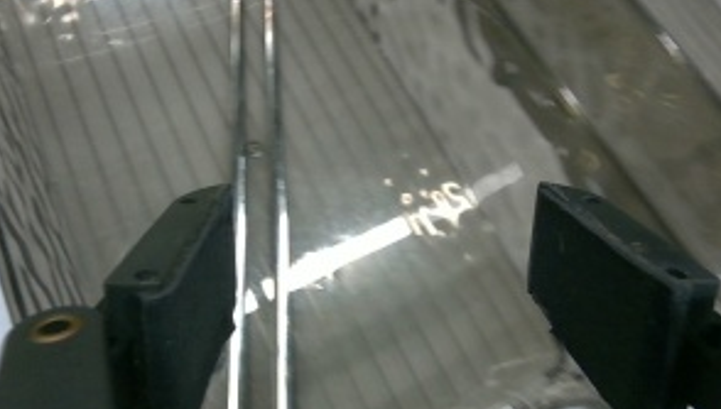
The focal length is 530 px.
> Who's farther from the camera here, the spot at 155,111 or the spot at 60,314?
It's the spot at 155,111.
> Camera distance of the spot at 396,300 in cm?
It's 19.9 cm away.
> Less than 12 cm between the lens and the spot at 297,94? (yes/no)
no
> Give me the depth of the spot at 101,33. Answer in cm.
The depth is 22.0 cm.
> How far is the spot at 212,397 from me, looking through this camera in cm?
I'd say 17.6 cm.
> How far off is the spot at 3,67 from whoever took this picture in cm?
Its depth is about 19.3 cm.
